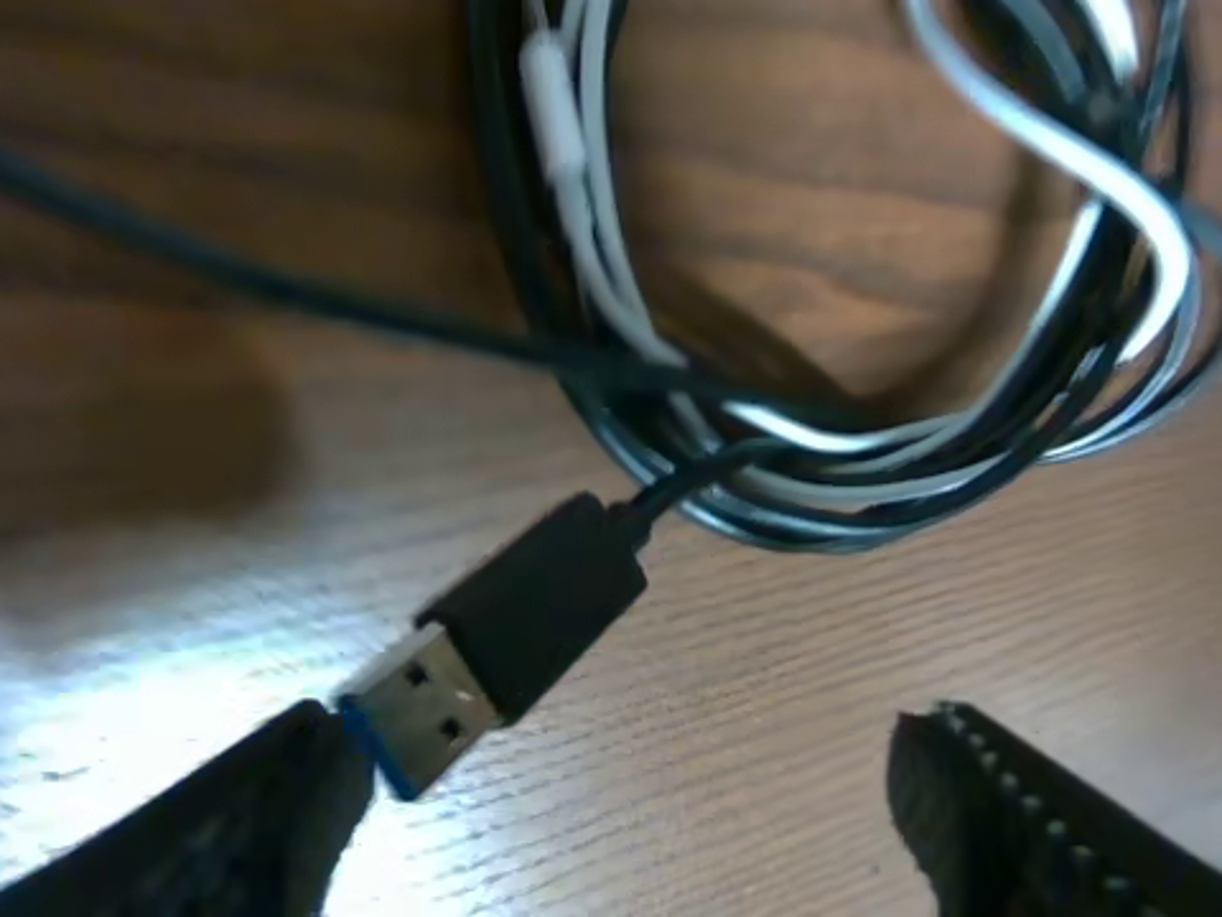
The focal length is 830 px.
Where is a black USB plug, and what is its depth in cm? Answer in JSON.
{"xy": [456, 683], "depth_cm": 8.6}
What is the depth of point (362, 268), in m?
0.119
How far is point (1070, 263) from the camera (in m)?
0.166
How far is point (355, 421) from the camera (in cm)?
12.3
